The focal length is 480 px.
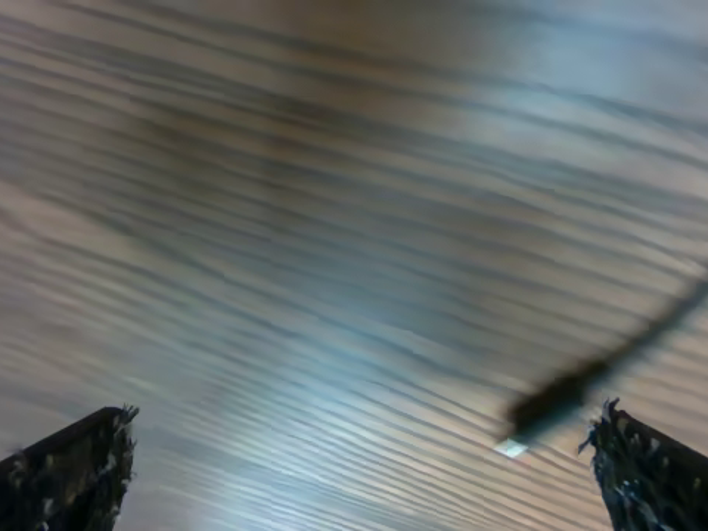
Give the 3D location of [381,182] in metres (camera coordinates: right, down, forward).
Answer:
(0.007, -0.021, 0.124)

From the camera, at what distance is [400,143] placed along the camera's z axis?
0.391 ft

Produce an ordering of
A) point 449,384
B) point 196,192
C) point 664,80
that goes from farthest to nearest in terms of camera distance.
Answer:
point 449,384 → point 196,192 → point 664,80

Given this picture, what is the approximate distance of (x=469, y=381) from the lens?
0.148 meters

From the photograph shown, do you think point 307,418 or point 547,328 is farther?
point 307,418

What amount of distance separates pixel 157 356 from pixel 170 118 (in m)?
0.075

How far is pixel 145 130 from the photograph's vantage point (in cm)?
12.3

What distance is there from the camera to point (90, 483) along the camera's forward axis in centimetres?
8.3

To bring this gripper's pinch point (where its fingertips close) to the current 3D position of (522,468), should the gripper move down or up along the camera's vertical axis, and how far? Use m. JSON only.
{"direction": "down", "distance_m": 0.036}

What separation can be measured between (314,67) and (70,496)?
0.098m

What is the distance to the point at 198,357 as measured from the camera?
0.501ft

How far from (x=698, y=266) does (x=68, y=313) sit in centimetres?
18.3

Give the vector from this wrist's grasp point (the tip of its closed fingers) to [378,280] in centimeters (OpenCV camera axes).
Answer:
(0.5, -3.0, 4.1)

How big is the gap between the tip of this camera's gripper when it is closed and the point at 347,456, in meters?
0.078

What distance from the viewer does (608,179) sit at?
0.119m

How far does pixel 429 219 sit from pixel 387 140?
23 millimetres

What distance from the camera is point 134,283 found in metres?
0.143

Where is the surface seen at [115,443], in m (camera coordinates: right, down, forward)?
(-0.045, 0.033, 0.091)

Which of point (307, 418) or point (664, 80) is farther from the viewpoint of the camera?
point (307, 418)

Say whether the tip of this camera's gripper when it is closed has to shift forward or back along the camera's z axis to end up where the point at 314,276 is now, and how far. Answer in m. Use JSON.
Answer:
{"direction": "forward", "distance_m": 0.042}

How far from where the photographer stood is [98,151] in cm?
12.6

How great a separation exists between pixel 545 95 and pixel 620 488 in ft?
0.279

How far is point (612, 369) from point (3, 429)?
209mm

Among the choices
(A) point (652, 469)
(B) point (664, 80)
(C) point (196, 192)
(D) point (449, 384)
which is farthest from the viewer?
(D) point (449, 384)

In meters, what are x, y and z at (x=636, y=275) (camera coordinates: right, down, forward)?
(0.078, 0.003, 0.129)

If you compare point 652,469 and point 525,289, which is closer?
point 652,469

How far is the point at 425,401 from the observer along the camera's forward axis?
6.02 inches
